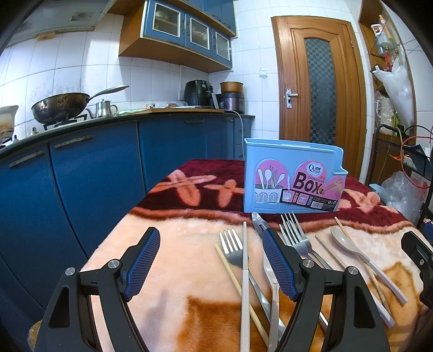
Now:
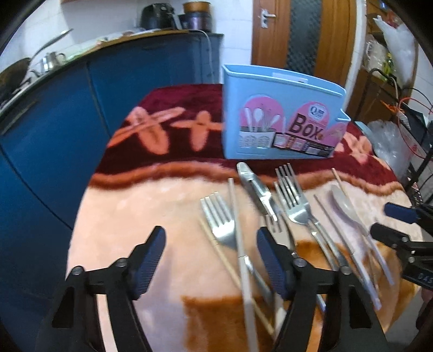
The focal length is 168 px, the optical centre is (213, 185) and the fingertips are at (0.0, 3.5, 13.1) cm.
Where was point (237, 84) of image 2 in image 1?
[252, 151]
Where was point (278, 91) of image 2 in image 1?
[282, 155]
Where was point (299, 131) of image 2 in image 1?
[302, 187]
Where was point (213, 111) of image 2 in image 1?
[238, 180]
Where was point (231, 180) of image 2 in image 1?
[245, 223]
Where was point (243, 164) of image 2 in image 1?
[256, 213]
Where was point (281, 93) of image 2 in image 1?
[284, 155]
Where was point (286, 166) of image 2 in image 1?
[290, 213]
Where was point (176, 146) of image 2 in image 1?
[205, 202]
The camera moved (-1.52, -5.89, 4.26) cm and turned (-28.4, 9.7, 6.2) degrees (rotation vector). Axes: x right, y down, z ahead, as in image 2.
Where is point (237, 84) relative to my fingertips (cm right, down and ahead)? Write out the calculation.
Same point in image 1: (252, 151)
Lens distortion: too large to triangulate
Depth ≈ 14.3 cm
Right of the camera ≈ 2.4 cm
Down from the camera ≈ -10.0 cm
Offset = (right, down, depth) - fingertips = (2.4, -10.0, 14.3) - (0.0, 3.5, 13.1) = (2.4, -13.5, 1.2) cm
Between the fingers? no
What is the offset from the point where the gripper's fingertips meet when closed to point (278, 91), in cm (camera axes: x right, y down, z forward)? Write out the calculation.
Same point in image 1: (282, 155)
Lens distortion: too large to triangulate
Depth ≈ 14.3 cm
Right of the camera ≈ 6.7 cm
Down from the camera ≈ -9.6 cm
Offset = (right, down, depth) - fingertips = (6.7, -9.6, 14.3) - (0.0, 3.5, 13.1) = (6.7, -13.1, 1.2) cm
Between the fingers? no
